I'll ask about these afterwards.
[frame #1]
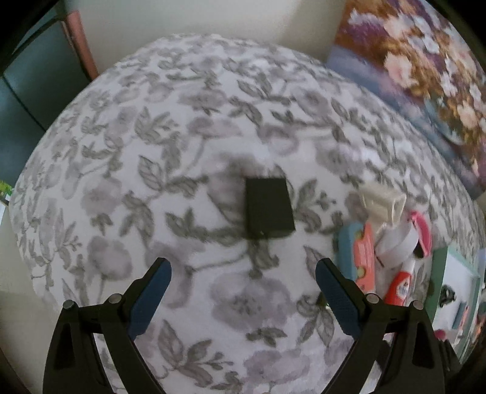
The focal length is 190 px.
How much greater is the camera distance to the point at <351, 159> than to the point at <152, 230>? 0.036 meters
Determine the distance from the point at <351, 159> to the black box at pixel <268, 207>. 0.144 meters
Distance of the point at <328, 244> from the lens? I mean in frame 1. 0.172 meters
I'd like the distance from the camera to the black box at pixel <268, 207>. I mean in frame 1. 0.154 meters
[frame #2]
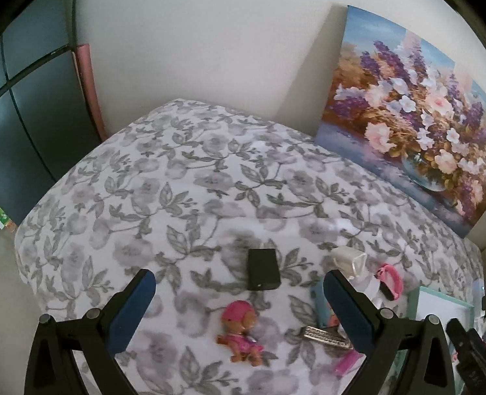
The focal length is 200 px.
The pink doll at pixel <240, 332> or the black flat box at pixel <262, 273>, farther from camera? The black flat box
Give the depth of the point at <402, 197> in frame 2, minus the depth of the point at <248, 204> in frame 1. 0.235 meters
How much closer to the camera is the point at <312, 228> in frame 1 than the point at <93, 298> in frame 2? 0.029 meters
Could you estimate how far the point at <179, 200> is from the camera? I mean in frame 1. 0.181 meters
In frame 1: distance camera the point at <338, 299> 0.077 meters
